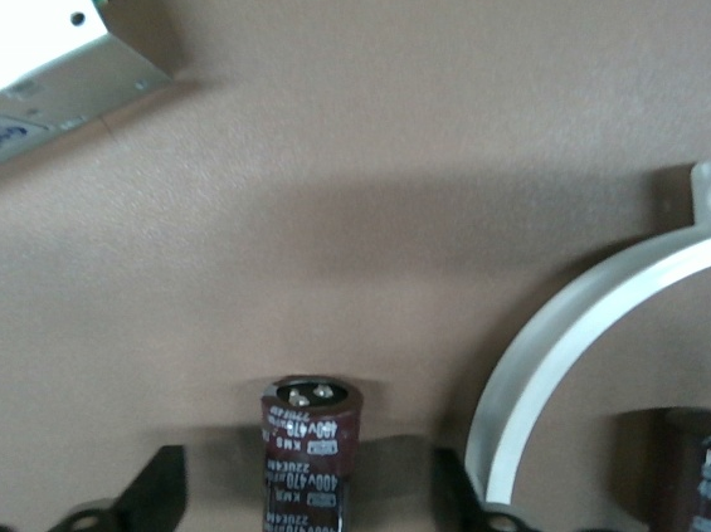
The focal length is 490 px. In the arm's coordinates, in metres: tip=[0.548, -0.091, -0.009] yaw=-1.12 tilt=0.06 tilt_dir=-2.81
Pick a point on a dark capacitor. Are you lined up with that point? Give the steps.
Dark capacitor: at (307, 473)
Going straight down, the gripper lands at: (308, 480)
Offset right in the image ≈ 0.002 m
Offset up in the image ≈ 0.018 m
Image right, in the arm's axes = (cos(yaw), sin(yaw)) = (cos(-1.12), sin(-1.12)) = (0.436, -0.900)
Image up, in the arm's axes = (-sin(yaw), cos(yaw)) = (0.900, 0.436)
Move = offset right * image right + offset up * image up = 0.002 * (0.436, -0.900) + 0.018 * (0.900, 0.436) = (0.017, 0.006) m
Target = tip + move = (0.548, -0.091) + (0.017, 0.006) = (0.565, -0.085) m
Length of the move = sqrt(0.017^2 + 0.006^2) = 0.018 m
Lined up (within 0.02 m)? 0.018 < 0.02, so yes
